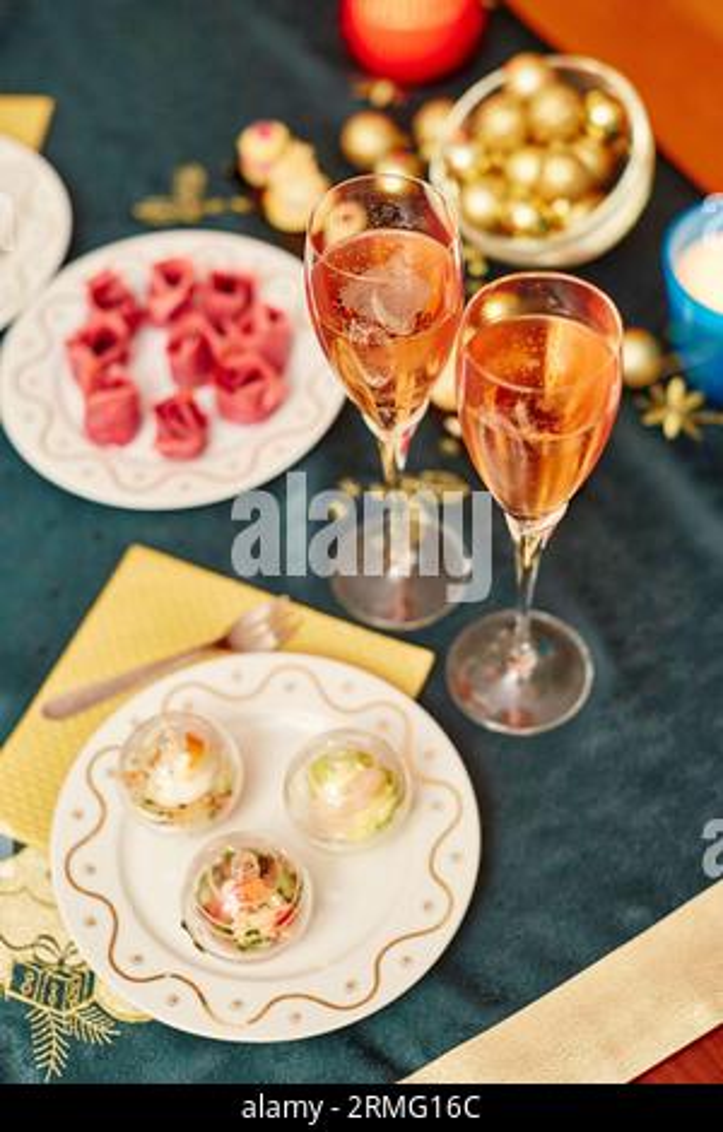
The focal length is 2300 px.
closer: the bowl of gold ornaments located at x=548, y=160 or the champagne flute located at x=533, y=480:
the champagne flute
estimated width of the white plate with gold rim located at x=350, y=889:
194 mm
width across the bowl of gold ornaments located at x=548, y=160:
120 mm
